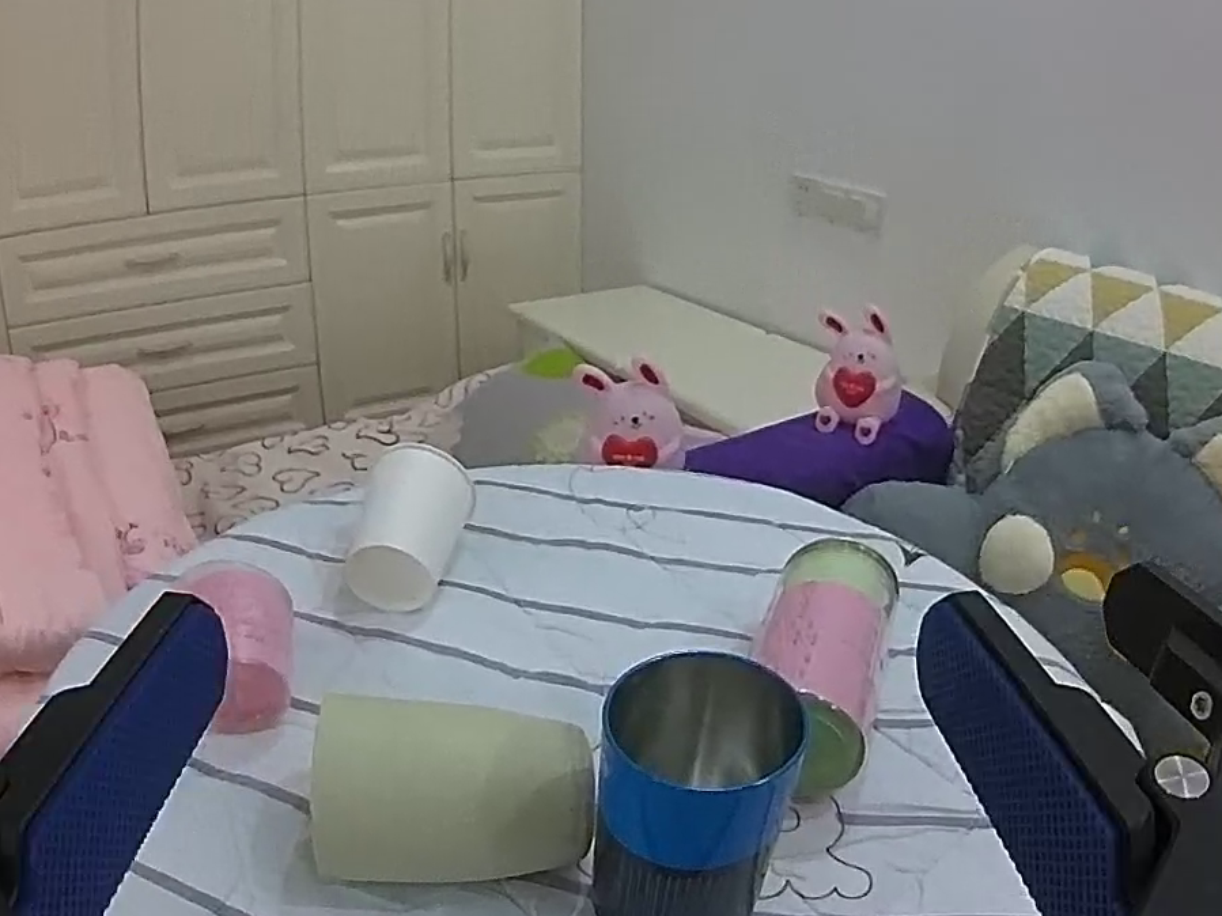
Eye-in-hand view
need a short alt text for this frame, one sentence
Several cups on a round table with a striped cloth, in a room with plush toys and pale cabinets.

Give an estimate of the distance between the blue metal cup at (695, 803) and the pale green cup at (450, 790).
Approximately 9.5 centimeters.

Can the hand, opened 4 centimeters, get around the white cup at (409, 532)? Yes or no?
No.

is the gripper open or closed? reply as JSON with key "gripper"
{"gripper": "open"}

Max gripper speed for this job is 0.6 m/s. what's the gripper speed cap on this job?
0.6 m/s

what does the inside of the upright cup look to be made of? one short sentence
It looks like bare, shiny metal, probably stainless steel.

